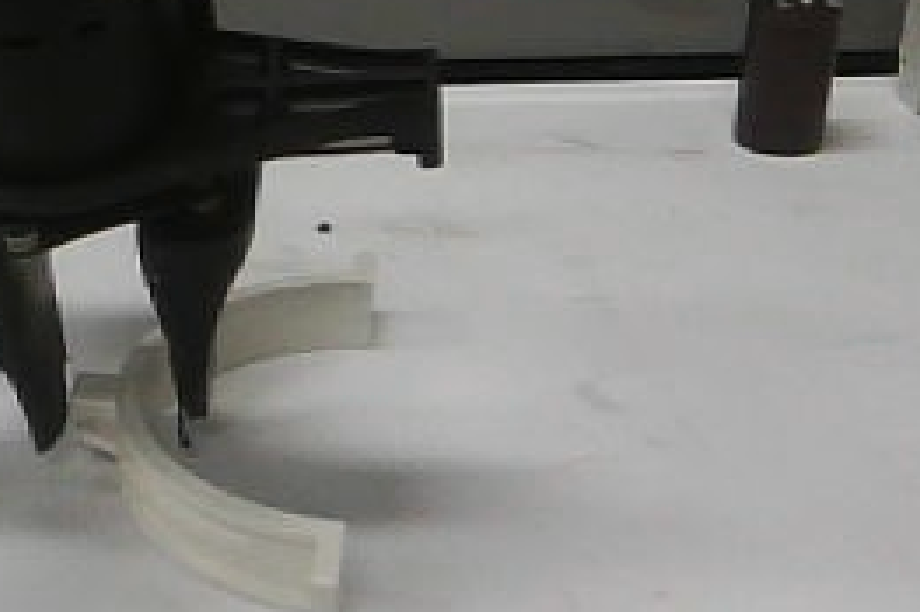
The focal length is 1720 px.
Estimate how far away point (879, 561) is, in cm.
39.0
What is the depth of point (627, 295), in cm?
50.6
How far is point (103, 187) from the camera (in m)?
0.353
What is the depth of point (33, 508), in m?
0.412
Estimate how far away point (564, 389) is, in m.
0.460
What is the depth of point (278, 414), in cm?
45.0
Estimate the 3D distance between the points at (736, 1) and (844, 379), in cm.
23.3
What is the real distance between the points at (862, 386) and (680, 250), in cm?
8.7
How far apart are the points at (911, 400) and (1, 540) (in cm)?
24.1
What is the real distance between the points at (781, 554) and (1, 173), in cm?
19.7
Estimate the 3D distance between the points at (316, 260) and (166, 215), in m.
0.173
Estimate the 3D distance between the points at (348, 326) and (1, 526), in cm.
11.7
